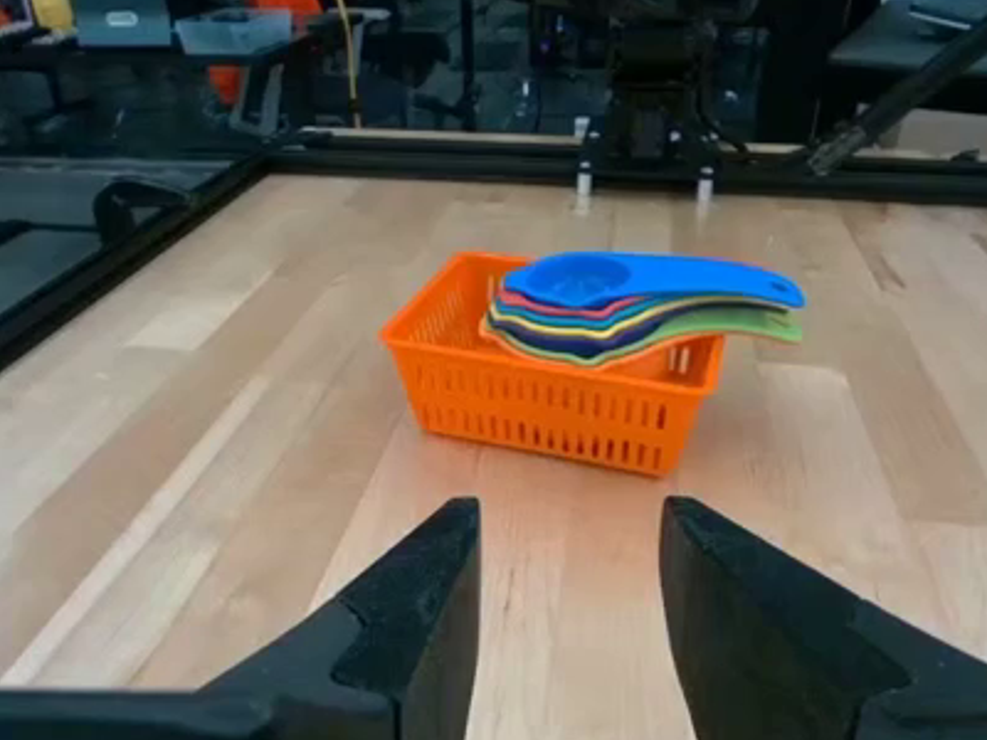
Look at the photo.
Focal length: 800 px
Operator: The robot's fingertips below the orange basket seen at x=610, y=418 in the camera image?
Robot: Yes.
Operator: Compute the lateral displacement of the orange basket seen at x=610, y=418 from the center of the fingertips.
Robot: That's 1.6 in to the right.
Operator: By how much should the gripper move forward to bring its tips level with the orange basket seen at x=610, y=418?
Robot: 9.0 in ahead.
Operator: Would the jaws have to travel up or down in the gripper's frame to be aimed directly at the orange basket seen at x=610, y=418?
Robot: The gripper should go down.
